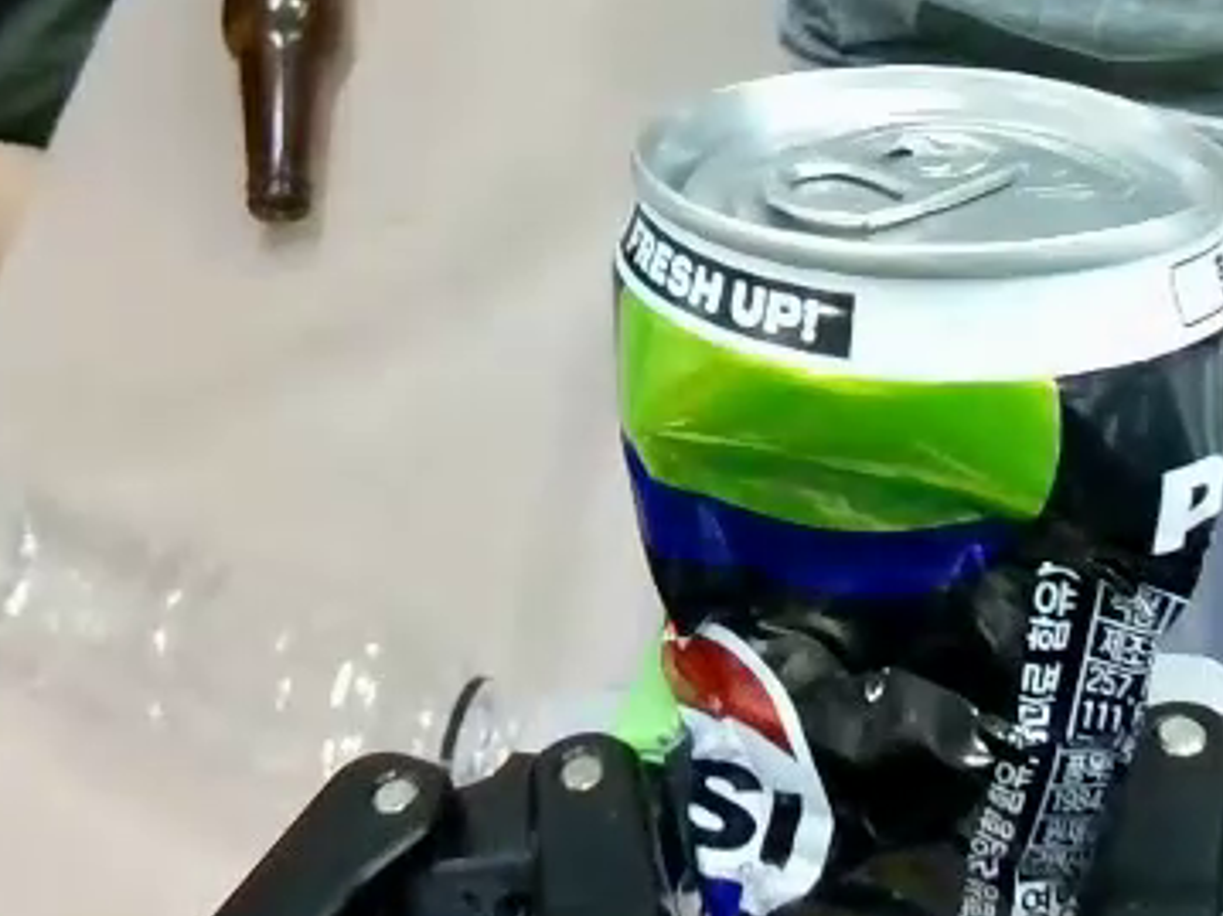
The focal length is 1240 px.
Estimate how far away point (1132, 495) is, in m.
0.10
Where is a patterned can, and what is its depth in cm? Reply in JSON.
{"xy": [935, 301], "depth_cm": 9.3}
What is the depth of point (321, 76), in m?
0.50
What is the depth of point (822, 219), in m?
0.10
